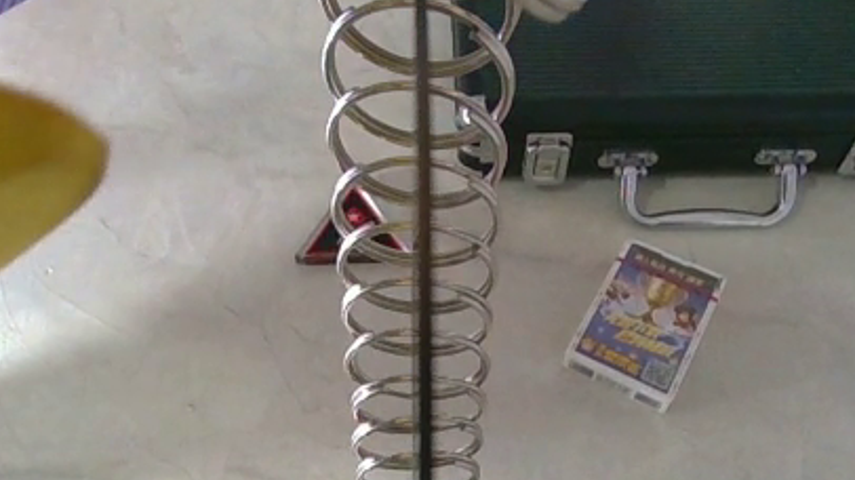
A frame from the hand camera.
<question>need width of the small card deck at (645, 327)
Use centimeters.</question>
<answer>6.0 centimeters.</answer>
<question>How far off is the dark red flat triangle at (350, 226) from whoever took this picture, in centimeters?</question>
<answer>49.4 centimeters.</answer>
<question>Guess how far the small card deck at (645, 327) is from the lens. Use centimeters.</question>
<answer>45.1 centimeters.</answer>
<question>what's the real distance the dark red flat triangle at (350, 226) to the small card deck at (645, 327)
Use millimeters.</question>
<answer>179 millimeters.</answer>
